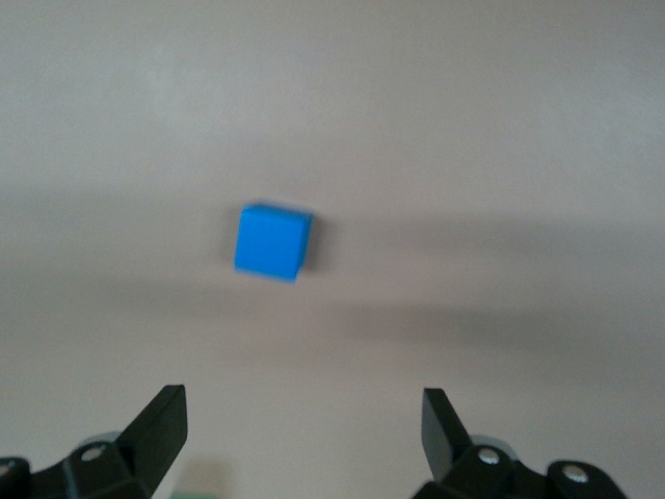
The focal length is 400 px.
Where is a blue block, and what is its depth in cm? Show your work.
Location: (273, 234)
Edge pixels: (238, 234), (306, 248)
Size in the image = √((306 - 238)² + (248 - 234)²) = 69 px
Physical size ≈ 5.3 cm
Depth = focal length × physical size / size in the image = 400 × 5.3 / 69 = 30.7 cm
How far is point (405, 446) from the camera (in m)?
0.401
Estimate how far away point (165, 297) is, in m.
0.379
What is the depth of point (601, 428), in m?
0.383
